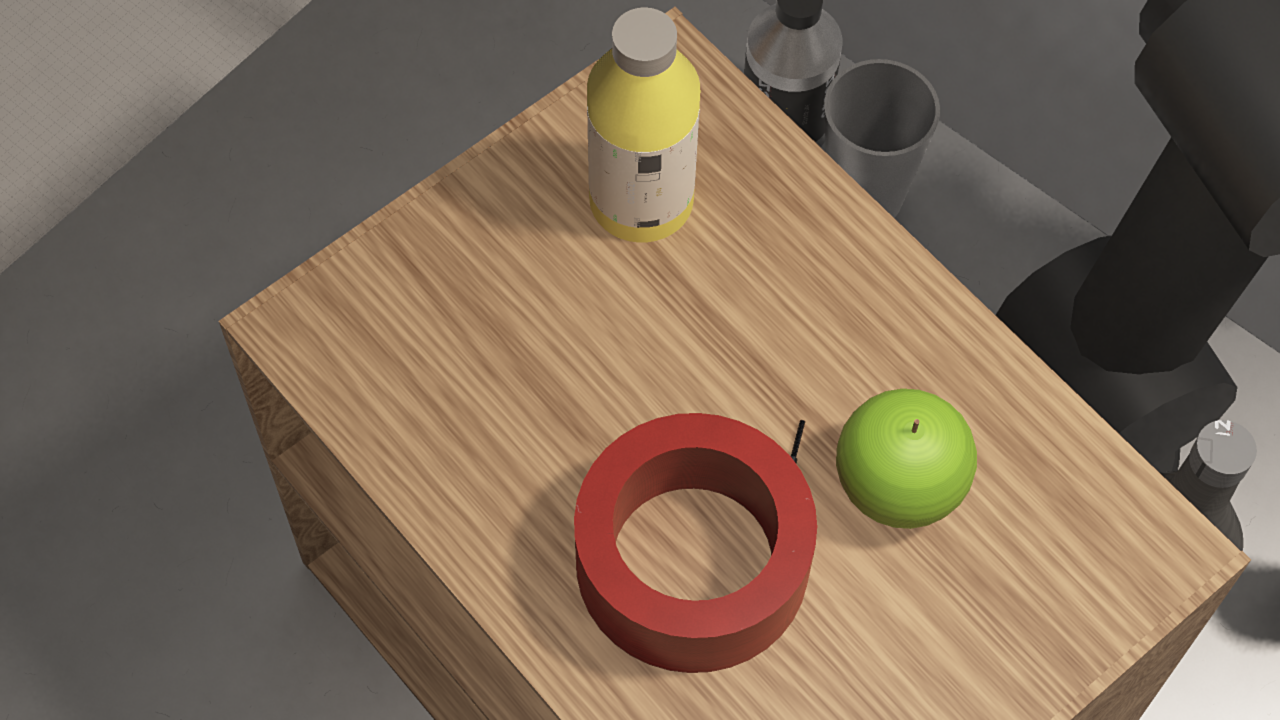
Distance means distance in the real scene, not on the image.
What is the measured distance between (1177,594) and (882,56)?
0.776 metres

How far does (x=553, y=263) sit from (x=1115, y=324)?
0.327 metres

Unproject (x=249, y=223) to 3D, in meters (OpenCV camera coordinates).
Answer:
(-0.270, -0.094, 1.491)

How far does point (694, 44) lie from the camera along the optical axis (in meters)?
1.167

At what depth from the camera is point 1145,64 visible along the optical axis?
1.083m

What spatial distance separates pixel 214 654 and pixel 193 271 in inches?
10.93

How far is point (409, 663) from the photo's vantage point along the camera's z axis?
1340 millimetres

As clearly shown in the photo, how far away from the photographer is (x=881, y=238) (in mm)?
1112

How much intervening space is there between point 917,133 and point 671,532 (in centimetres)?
50.5

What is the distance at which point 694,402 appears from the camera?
1.068 m

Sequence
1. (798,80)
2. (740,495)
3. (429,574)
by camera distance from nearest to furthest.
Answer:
1. (740,495)
2. (429,574)
3. (798,80)

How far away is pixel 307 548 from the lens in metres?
1.350

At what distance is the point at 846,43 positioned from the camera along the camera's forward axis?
173.5 cm

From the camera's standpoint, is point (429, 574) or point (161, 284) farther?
point (161, 284)

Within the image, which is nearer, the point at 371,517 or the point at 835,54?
the point at 371,517

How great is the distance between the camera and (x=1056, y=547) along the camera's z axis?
40.74 inches

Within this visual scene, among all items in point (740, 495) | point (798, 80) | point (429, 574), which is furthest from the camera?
point (798, 80)

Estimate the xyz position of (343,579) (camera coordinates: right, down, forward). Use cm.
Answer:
(-18.8, 13.9, 136.5)

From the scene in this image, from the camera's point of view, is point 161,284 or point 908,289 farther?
point 161,284

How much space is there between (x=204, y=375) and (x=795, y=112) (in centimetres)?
43.5

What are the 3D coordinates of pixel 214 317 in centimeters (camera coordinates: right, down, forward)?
(-28.8, -2.9, 145.7)

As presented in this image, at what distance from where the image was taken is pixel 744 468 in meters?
1.006

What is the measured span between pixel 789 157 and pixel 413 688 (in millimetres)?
428
